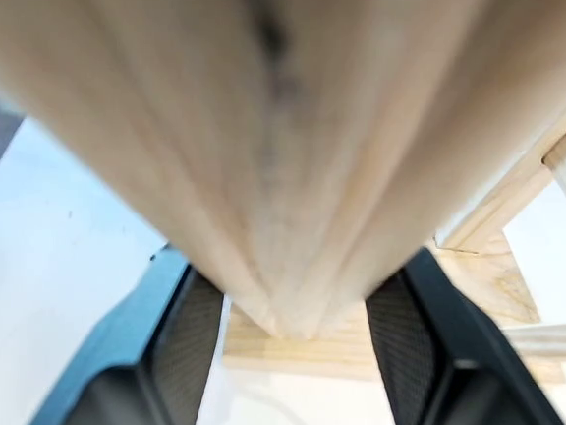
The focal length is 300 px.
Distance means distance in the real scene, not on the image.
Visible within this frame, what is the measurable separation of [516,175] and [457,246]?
78 mm

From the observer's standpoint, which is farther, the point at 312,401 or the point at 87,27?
the point at 312,401

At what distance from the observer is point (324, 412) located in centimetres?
18.2

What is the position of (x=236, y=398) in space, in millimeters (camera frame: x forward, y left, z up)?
(185, 30, -119)

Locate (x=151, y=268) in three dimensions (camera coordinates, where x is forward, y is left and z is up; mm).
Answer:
(69, 31, -13)

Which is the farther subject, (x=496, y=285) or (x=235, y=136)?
(x=496, y=285)

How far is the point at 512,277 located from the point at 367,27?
28.2 cm

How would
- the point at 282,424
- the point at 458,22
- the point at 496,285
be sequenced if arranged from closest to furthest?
the point at 458,22 → the point at 282,424 → the point at 496,285

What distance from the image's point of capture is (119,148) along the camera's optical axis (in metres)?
0.05

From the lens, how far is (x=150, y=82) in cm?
4.1

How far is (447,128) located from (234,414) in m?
0.20

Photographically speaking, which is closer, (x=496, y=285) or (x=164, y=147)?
(x=164, y=147)

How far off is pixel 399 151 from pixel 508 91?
1.5cm

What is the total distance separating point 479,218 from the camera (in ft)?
0.75

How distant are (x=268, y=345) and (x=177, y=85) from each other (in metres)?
0.20

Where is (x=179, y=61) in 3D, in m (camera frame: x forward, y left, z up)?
(0.039, 0.013, 0.019)

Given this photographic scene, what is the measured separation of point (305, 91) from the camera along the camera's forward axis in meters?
0.04

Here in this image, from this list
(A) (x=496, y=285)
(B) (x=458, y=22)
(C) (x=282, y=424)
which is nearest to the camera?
(B) (x=458, y=22)

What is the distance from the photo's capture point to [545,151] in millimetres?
173

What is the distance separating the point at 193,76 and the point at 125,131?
0.59 inches

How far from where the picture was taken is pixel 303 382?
192 mm

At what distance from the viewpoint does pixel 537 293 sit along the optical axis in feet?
0.78

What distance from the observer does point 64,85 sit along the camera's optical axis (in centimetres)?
4.2
